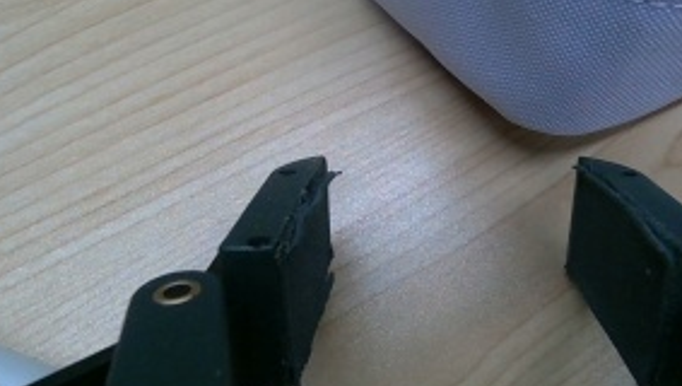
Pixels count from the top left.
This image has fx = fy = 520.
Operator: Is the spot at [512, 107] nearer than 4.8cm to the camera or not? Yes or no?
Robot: no
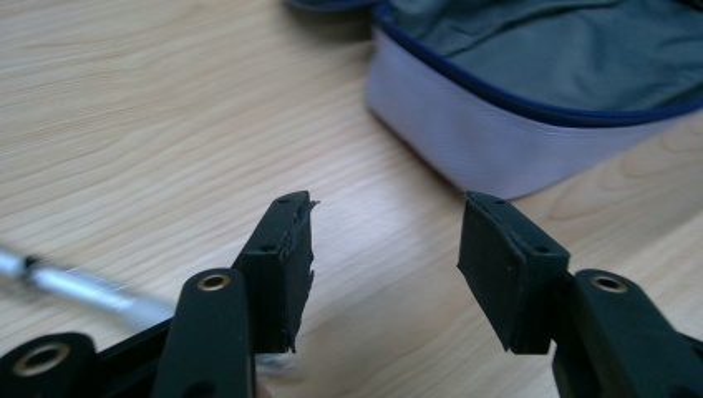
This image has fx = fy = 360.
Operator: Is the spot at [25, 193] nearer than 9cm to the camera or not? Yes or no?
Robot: no
